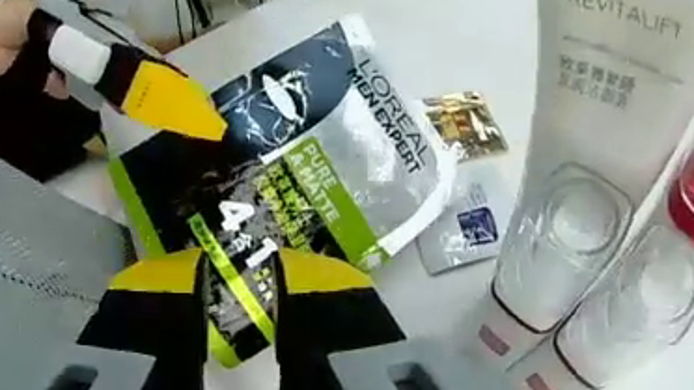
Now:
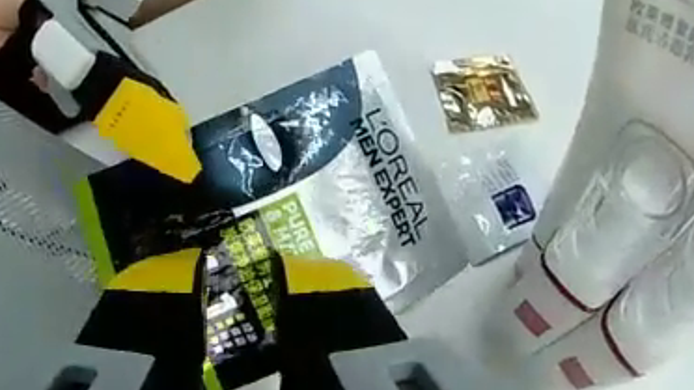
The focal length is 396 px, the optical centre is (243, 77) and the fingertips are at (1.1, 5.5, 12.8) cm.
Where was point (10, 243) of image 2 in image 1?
[9, 286]
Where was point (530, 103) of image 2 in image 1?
[500, 136]
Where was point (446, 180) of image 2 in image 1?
[418, 209]
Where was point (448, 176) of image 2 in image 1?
[420, 206]
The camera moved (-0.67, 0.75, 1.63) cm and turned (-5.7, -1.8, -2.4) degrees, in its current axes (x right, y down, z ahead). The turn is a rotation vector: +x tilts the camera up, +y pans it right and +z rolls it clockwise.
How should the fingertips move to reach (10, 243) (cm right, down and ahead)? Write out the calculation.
Same point in image 1: (9, 286)
Lens distortion: too large to triangulate
Estimated depth: about 17.7 cm
Right of the camera: about -12.9 cm
Down from the camera: about 9.2 cm
From the fingertips = (right, down, depth) - fingertips = (-12.9, 9.2, 17.7) - (1.1, 5.5, 12.8) = (-14.0, 3.7, 4.9) cm
Between the fingers? no
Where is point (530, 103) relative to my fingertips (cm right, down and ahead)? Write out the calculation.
Same point in image 1: (500, 136)
Lens distortion: too large to triangulate
Estimated depth: about 20.5 cm
Right of the camera: about 18.5 cm
Down from the camera: about 1.7 cm
From the fingertips = (right, down, depth) - fingertips = (18.5, 1.7, 20.5) - (1.1, 5.5, 12.8) = (17.4, -3.8, 7.7) cm
Between the fingers? no
